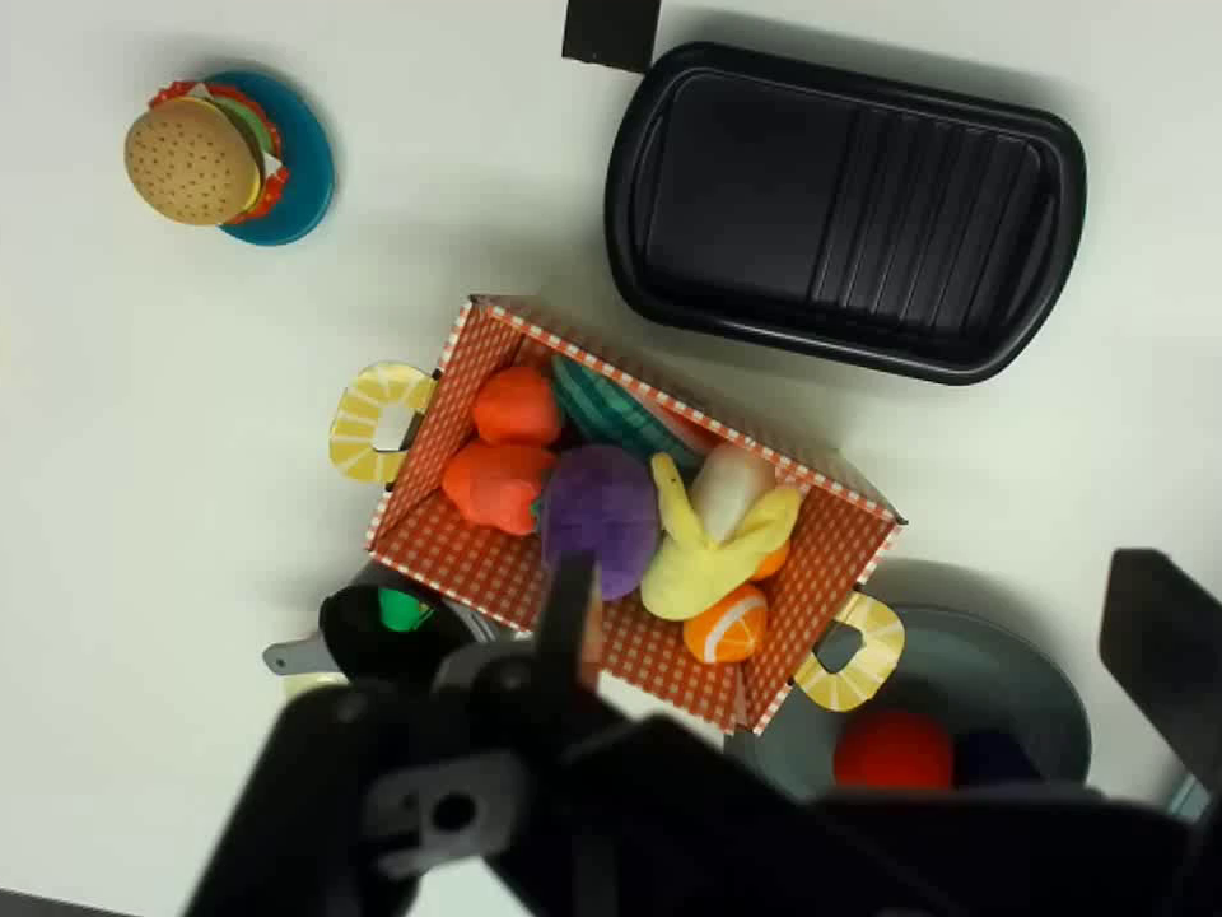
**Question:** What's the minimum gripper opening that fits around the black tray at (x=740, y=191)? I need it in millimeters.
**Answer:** 154 mm.

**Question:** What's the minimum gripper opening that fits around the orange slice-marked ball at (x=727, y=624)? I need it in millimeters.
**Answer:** 55 mm.

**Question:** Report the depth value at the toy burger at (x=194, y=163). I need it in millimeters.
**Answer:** 505 mm.

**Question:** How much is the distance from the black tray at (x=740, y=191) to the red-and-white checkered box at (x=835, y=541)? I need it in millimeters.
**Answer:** 213 mm.

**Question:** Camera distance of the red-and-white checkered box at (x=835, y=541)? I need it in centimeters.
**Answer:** 55.6 cm.

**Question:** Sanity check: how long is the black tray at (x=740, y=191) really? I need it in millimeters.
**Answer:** 265 mm.

